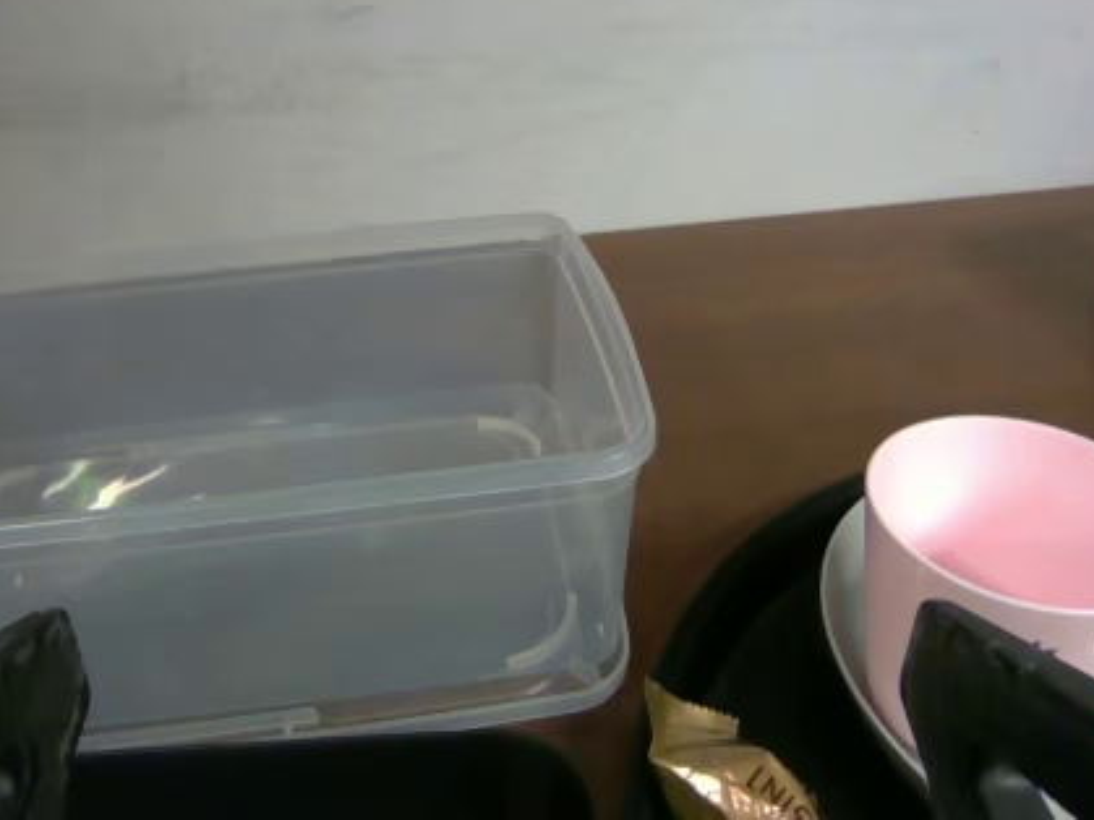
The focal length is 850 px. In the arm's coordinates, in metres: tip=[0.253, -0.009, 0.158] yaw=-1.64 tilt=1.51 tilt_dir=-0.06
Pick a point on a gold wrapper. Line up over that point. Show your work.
Gold wrapper: at (727, 782)
Going straight down, the gripper lands: below the picture
Error right in the picture ≈ 0.052 m
Error up in the picture ≈ 0.073 m
Picture right, in the arm's axes = (cos(yaw), sin(yaw)) = (cos(-1.64), sin(-1.64)) = (-0.069, -0.998)
Picture up, in the arm's axes = (-sin(yaw), cos(yaw)) = (0.998, -0.069)
Move = error right × picture right + error up × picture up = 0.052 × (-0.069, -0.998) + 0.073 × (0.998, -0.069) = (0.069, -0.057) m
Target = tip + move = (0.253, -0.009) + (0.069, -0.057) = (0.322, -0.066) m
Distance to move = √(0.069² + (-0.057)²) = 0.089 m
Lined up already (within 0.02 m)? 0.089 ≥ 0.02, so no
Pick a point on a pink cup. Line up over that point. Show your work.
Pink cup: at (1024, 528)
Going straight down, the gripper lands: below the picture
Error right in the picture ≈ 0.150 m
Error up in the picture ≈ 0.127 m
Picture right, in the arm's axes = (cos(yaw), sin(yaw)) = (cos(-1.64), sin(-1.64)) = (-0.069, -0.998)
Picture up, in the arm's axes = (-sin(yaw), cos(yaw)) = (0.998, -0.069)
Move = error right × picture right + error up × picture up = 0.150 × (-0.069, -0.998) + 0.127 × (0.998, -0.069) = (0.116, -0.158) m
Target = tip + move = (0.253, -0.009) + (0.116, -0.158) = (0.369, -0.167) m
Distance to move = √(0.116² + (-0.158)²) = 0.196 m
Lined up already (within 0.02 m)? 0.196 ≥ 0.02, so no
